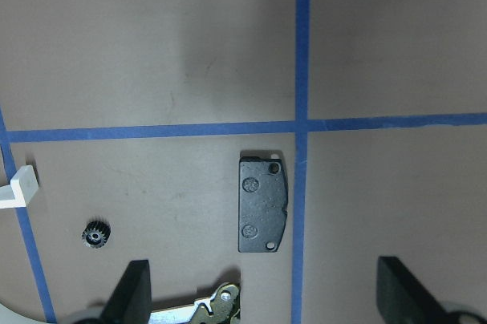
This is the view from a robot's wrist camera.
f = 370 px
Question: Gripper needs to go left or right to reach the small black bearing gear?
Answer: Left

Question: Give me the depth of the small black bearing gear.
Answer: About 12.9 in

